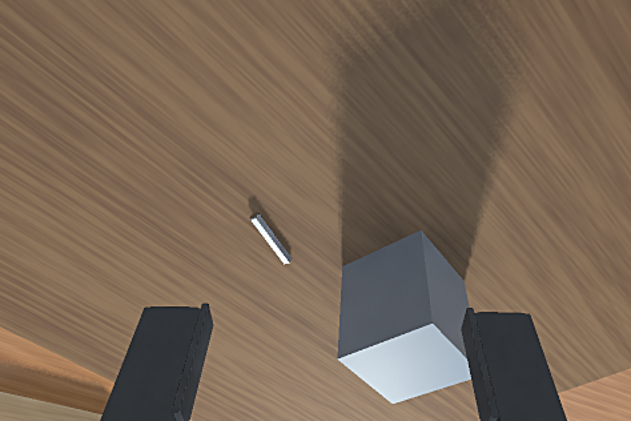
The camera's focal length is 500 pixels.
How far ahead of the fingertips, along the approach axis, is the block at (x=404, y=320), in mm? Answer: 44
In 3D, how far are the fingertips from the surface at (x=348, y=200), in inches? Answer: 4
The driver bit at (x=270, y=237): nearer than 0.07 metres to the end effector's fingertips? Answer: Nope
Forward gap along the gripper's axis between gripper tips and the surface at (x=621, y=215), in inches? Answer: 3
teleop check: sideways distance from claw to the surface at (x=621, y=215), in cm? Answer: right: 12
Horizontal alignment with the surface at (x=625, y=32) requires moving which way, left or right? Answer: right
